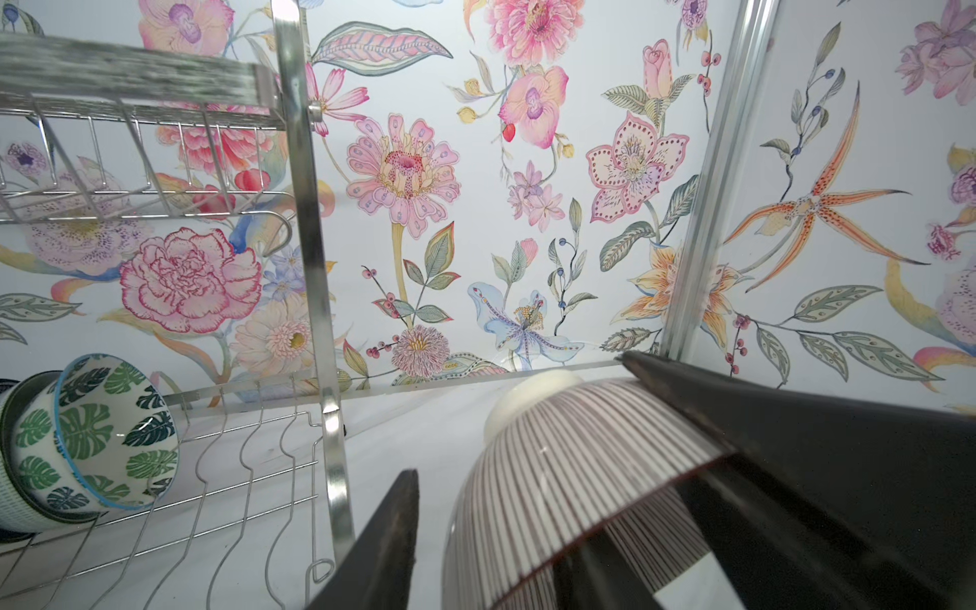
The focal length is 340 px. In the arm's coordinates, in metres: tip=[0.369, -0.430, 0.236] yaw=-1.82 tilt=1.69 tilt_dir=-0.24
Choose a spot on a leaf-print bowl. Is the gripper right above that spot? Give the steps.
Leaf-print bowl: pixel (113, 441)
Going straight down, the gripper lands at: (480, 495)
Error right in the image ≈ -0.318 m
Error up in the image ≈ 0.177 m
Image right, in the arm's axes = (cos(yaw), sin(yaw)) = (cos(-1.82), sin(-1.82)) = (-0.247, -0.969)
Image up, in the arm's axes = (-sin(yaw), cos(yaw)) = (0.969, -0.247)
Move = error right * image right + error up * image up = -0.318 * (-0.247, -0.969) + 0.177 * (0.969, -0.247) = (0.250, 0.264) m
New position = tip + move = (0.369, -0.430) + (0.250, 0.264) = (0.619, -0.166) m
Distance to move = sqrt(0.250^2 + 0.264^2) = 0.364 m
Lined up (within 0.02 m)? 0.364 >= 0.02, so no
